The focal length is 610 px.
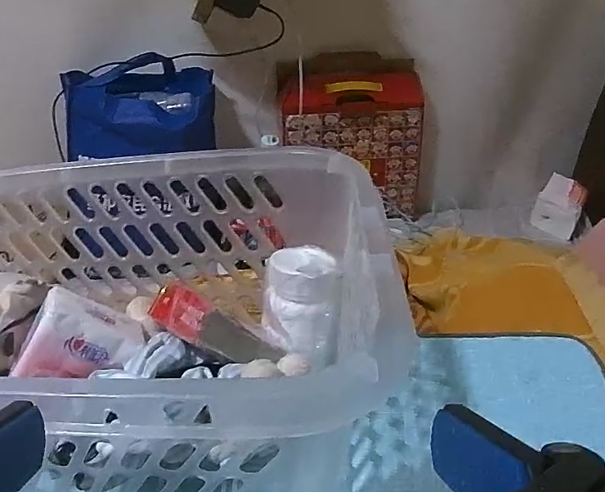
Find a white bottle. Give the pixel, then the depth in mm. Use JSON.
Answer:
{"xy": [301, 295], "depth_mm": 322}

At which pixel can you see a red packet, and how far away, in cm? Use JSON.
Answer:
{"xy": [182, 307], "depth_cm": 30.0}

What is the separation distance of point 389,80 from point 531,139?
1.196ft

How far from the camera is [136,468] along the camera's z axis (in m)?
0.234

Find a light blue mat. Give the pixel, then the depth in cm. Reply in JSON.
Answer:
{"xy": [509, 397], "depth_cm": 34.8}

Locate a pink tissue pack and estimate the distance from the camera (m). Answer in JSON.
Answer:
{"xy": [72, 344], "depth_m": 0.280}

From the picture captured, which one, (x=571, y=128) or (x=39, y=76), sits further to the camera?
(x=571, y=128)

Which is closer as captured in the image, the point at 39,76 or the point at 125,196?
the point at 125,196

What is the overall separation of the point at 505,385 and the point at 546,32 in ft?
3.208

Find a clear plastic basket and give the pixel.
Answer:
(378, 241)

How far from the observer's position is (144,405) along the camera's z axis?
19.1 cm

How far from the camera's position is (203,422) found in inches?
7.65

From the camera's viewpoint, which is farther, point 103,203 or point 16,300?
point 103,203

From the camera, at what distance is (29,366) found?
278mm

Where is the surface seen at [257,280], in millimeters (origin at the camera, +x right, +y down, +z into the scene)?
(-27, 21, 372)

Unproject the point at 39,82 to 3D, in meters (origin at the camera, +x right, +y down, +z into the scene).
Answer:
(-0.463, -0.297, 0.990)

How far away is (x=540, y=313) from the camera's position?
2.562 feet

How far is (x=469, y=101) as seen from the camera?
116.3 centimetres

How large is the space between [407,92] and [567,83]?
379 millimetres

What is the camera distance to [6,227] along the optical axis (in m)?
0.360

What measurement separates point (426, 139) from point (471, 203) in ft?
0.639

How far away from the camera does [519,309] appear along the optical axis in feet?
2.595
